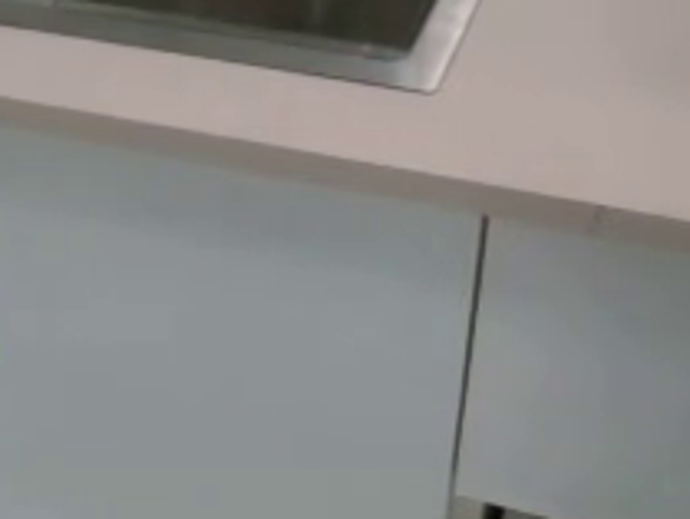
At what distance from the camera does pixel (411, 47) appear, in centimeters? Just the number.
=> 57.8
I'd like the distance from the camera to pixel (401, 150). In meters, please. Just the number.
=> 0.500
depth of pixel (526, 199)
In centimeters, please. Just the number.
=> 47.8
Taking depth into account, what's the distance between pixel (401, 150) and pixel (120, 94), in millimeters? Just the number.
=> 144
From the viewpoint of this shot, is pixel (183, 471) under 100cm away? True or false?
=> True.
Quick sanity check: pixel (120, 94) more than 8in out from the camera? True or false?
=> True.
